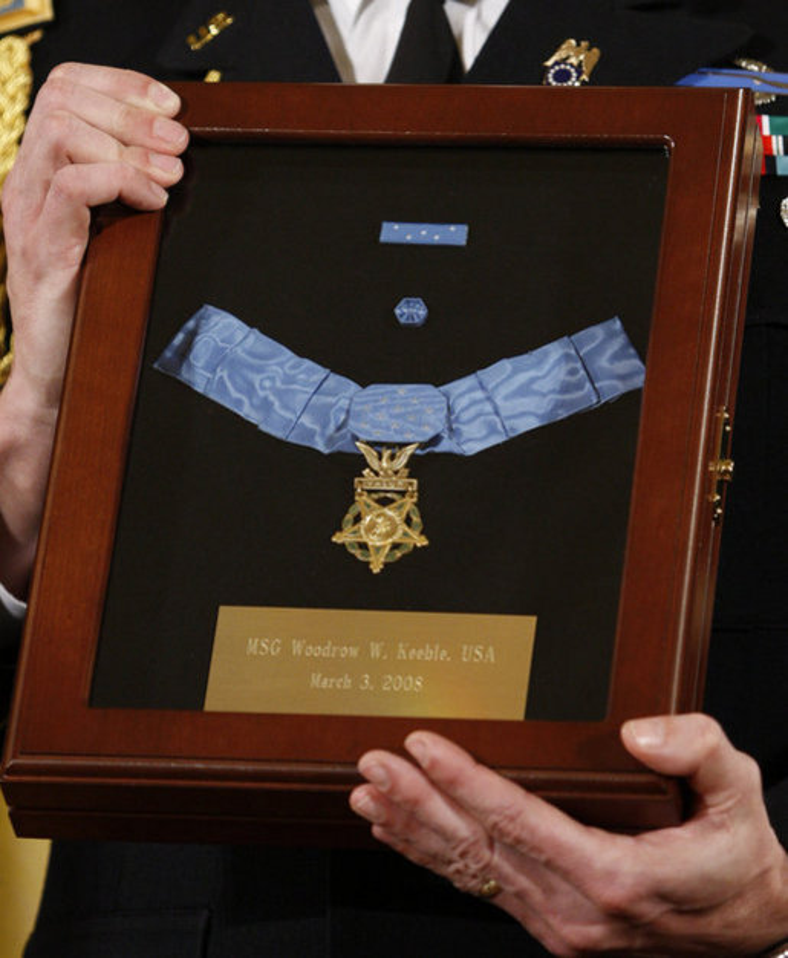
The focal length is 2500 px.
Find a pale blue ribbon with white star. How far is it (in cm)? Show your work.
Location: (398, 407)
Opposite edges: (159, 366), (641, 384)
Size in pixels = sqrt((641 - 159)^2 + (384 - 366)^2) = 482 px
Real size ≈ 19.8 cm
Depth = focal length * real size / size in pixels = 2500 * 19.8 / 482 = 102.7 cm
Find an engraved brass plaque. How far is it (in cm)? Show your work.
Location: (371, 661)
Opposite edges: (211, 661), (530, 664)
Size in pixels = sqrt((530 - 211)^2 + (664 - 661)^2) = 319 px
Real size ≈ 12.4 cm
Depth = focal length * real size / size in pixels = 2500 * 12.4 / 319 = 97.2 cm
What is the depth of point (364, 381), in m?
1.037
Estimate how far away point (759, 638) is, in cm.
113.9
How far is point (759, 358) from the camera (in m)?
1.172
